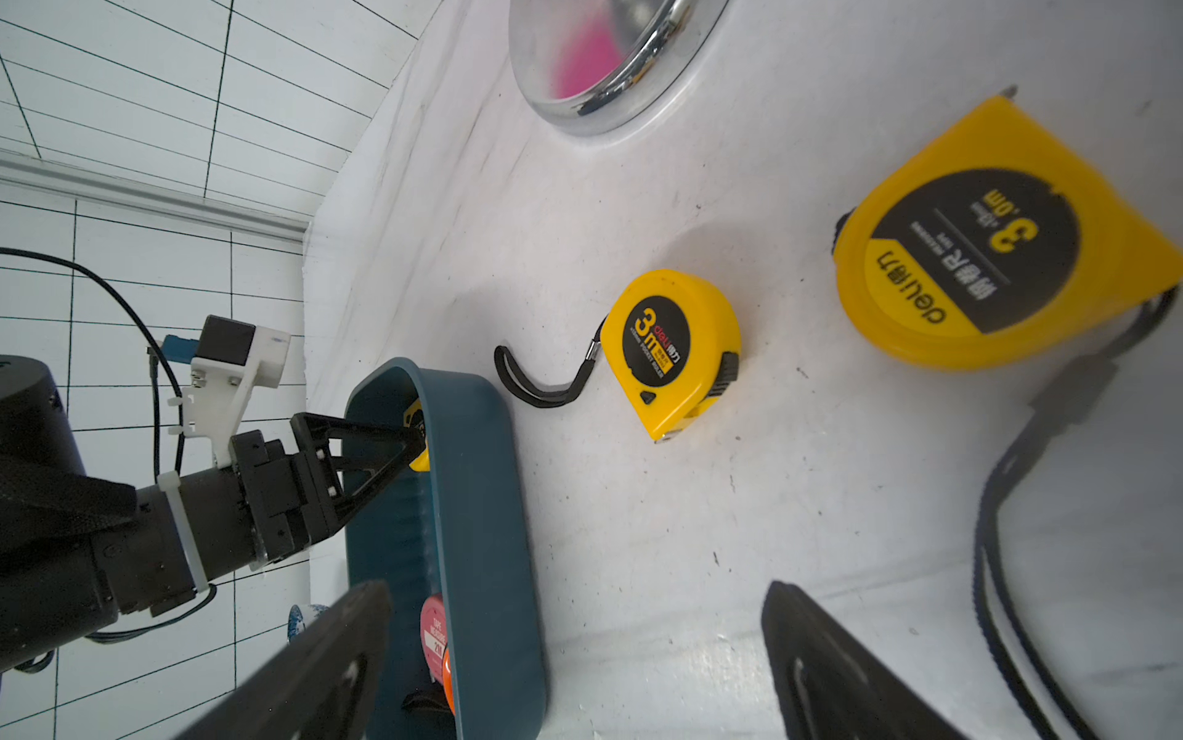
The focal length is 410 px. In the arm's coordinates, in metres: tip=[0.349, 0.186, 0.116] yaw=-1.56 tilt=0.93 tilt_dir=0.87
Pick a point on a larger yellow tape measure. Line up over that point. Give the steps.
Larger yellow tape measure: pixel (999, 248)
Where the gripper would land: (755, 524)
Gap right in the picture: about 0.073 m
Gap up in the picture: about 0.079 m
Picture right, in the arm's axes = (cos(yaw), sin(yaw)) = (cos(-1.56), sin(-1.56)) = (0.011, -1.000)
Picture up, in the arm's axes = (-sin(yaw), cos(yaw)) = (1.000, 0.011)
Move = gap right * picture right + gap up * picture up = 0.073 * (0.011, -1.000) + 0.079 * (1.000, 0.011) = (0.080, -0.072) m
Goal = tip + move = (0.349, 0.186) + (0.080, -0.072) = (0.429, 0.114) m
Length of the move = sqrt(0.080^2 + (-0.072)^2) = 0.108 m
Lined up to begin with (within 0.02 m)? 0.108 >= 0.02, so no
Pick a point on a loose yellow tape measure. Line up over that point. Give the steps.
Loose yellow tape measure: pixel (672, 350)
Where the gripper would land: (755, 524)
Gap right in the picture: about -0.018 m
Gap up in the picture: about 0.064 m
Picture right, in the arm's axes = (cos(yaw), sin(yaw)) = (cos(-1.56), sin(-1.56)) = (0.011, -1.000)
Picture up, in the arm's axes = (-sin(yaw), cos(yaw)) = (1.000, 0.011)
Move = gap right * picture right + gap up * picture up = -0.018 * (0.011, -1.000) + 0.064 * (1.000, 0.011) = (0.064, 0.019) m
Goal = tip + move = (0.349, 0.186) + (0.064, 0.019) = (0.413, 0.205) m
Length of the move = sqrt(0.064^2 + 0.019^2) = 0.067 m
Lined up to begin with (within 0.02 m)? 0.067 >= 0.02, so no
